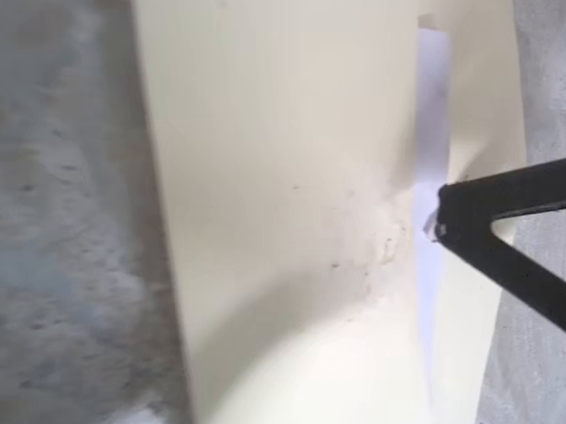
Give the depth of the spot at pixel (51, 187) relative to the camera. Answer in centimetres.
The spot at pixel (51, 187) sits about 8.3 centimetres away.
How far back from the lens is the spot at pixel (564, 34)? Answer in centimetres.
It's about 22.3 centimetres away.
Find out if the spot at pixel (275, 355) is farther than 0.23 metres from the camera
No.
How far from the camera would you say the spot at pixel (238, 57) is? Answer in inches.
It's about 3.9 inches away.
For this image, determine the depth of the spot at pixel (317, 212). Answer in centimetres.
Looks like 11.8 centimetres.
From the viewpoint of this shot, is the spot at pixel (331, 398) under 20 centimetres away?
Yes.
